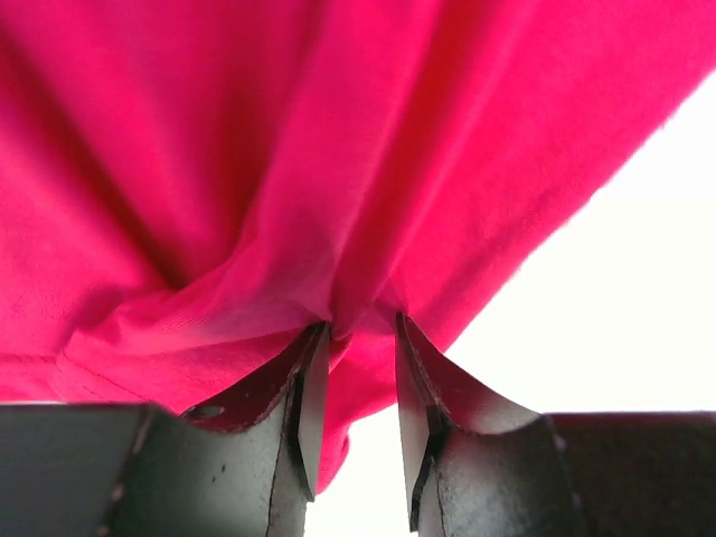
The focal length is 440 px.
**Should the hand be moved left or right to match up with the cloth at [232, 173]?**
My answer: left.

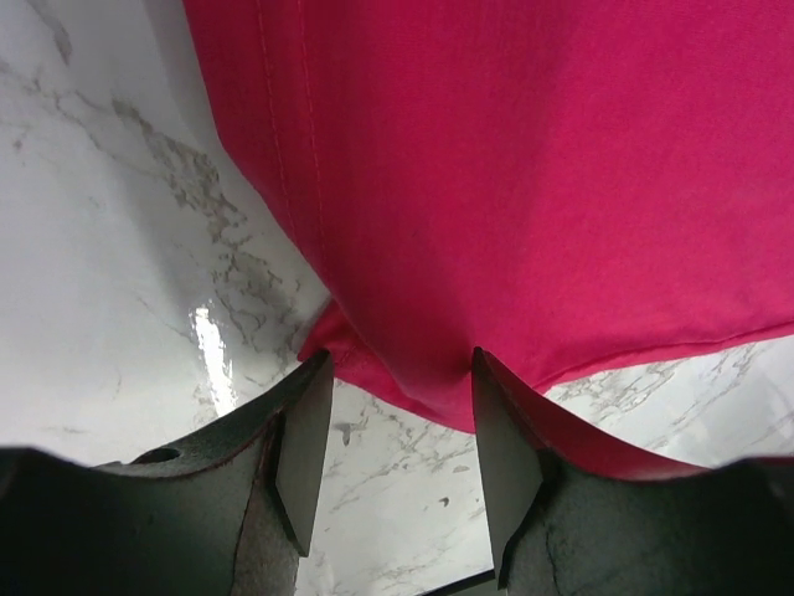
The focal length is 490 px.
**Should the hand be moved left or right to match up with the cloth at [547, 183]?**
My answer: right.

